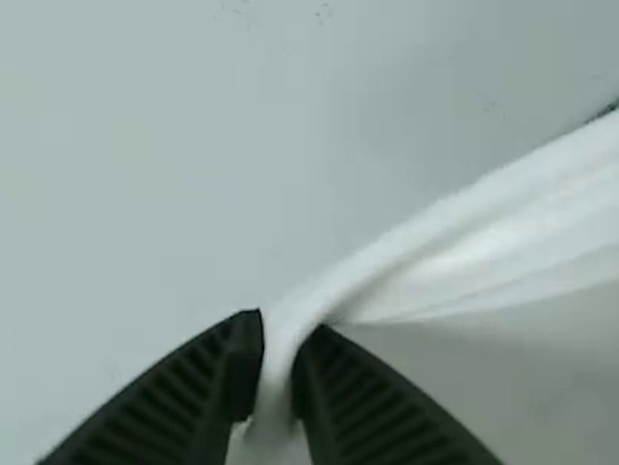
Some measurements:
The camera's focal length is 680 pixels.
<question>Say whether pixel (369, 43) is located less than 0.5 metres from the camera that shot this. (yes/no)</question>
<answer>yes</answer>
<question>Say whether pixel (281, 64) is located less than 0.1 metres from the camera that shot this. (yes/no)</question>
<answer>no</answer>
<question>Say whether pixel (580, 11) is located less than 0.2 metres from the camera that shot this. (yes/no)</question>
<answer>no</answer>
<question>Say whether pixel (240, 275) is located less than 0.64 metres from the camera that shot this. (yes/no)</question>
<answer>yes</answer>
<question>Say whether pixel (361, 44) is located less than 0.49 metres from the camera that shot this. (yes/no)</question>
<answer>yes</answer>
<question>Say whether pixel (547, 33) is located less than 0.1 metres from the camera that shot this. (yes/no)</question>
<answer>no</answer>
